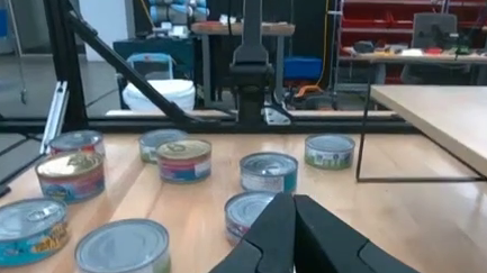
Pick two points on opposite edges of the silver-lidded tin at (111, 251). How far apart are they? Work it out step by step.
True size ≈ 8.5 cm
Endpoints: (75, 251), (168, 251)
Size in pixels = 168 - 75 = 93 px
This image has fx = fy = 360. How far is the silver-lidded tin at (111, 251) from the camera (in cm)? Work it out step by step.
Distance = focal length × true size / size in pixels = 360 × 8.5 / 93 = 32.9 cm
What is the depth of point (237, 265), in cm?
6.4
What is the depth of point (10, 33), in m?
4.533
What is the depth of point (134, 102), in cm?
235.7
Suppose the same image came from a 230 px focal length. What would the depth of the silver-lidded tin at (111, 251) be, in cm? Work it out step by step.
Distance = focal length × true size / size in pixels = 230 × 8.5 / 93 = 21.0 cm
